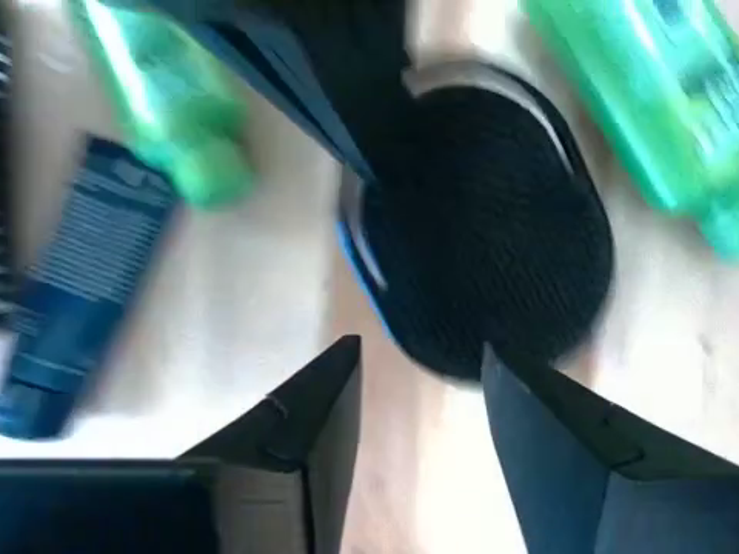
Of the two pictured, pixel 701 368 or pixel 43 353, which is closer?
pixel 701 368

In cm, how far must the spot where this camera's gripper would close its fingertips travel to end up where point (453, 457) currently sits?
6.9

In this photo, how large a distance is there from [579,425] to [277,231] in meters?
0.13

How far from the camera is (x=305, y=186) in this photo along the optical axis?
17.3 centimetres

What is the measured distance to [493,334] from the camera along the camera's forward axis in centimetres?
15.4

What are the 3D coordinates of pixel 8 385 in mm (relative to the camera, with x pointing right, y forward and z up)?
(-122, 171, -37)

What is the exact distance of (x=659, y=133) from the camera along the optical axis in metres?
0.13

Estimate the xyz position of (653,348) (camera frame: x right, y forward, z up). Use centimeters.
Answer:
(8.8, 15.0, -2.2)

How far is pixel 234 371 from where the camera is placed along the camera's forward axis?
18.0 centimetres

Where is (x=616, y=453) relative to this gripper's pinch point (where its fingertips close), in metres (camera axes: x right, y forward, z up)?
(0.016, -0.050, -0.001)

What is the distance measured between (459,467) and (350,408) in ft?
0.32

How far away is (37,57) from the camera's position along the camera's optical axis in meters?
0.19

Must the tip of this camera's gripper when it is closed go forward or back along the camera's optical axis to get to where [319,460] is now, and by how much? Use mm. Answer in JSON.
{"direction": "back", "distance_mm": 47}

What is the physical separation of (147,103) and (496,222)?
0.12 meters

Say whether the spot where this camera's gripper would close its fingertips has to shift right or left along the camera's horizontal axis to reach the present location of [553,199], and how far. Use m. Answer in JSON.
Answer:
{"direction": "right", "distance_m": 0.043}

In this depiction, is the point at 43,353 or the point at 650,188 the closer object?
the point at 650,188

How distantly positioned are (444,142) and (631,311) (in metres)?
0.08

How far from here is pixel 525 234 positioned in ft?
0.50

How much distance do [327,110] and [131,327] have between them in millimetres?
122

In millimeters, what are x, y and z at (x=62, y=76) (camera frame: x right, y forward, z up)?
(-117, 192, 76)

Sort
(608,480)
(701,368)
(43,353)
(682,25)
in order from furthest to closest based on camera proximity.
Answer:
(43,353), (701,368), (682,25), (608,480)

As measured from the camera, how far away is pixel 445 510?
164 millimetres

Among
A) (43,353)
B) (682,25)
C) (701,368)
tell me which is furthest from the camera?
(43,353)

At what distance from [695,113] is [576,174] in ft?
0.12

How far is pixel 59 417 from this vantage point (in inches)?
6.98

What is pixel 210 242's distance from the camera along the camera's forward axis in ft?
0.59

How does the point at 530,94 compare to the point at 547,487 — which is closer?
the point at 547,487
